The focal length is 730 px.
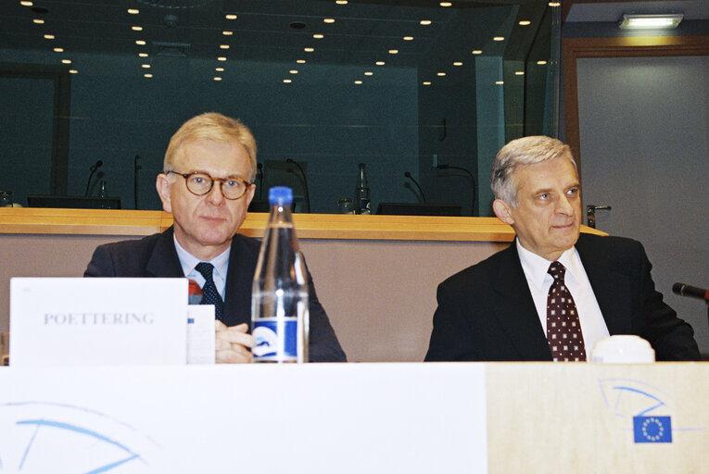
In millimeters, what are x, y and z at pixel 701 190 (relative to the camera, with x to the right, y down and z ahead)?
(2334, -315, 4910)

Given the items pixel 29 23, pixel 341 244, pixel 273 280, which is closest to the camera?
pixel 273 280

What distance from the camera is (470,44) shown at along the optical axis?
4.28 m

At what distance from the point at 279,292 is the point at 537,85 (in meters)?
3.07

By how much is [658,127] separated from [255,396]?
4.87 meters

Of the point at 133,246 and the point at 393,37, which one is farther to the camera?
the point at 393,37

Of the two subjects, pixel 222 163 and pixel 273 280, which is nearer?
pixel 273 280

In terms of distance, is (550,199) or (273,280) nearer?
(273,280)

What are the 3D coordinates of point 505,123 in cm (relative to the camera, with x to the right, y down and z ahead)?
(83, -62, 400)

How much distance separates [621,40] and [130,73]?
3.21m

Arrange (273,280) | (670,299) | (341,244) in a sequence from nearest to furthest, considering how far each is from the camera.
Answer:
(273,280), (341,244), (670,299)

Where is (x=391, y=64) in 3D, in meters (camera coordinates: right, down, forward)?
(0.22, -1.04, 4.41)

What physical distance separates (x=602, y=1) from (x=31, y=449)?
15.3 ft

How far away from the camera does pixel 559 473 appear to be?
70 cm

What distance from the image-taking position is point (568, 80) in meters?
4.91

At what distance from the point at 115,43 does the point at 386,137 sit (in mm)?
1648

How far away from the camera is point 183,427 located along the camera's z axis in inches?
26.1

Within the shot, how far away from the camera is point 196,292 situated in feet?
3.46

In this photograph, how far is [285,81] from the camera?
14.2ft

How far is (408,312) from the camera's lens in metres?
2.55

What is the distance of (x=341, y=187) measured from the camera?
4.17 metres

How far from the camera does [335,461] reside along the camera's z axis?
26.6 inches

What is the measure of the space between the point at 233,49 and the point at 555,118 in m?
1.91
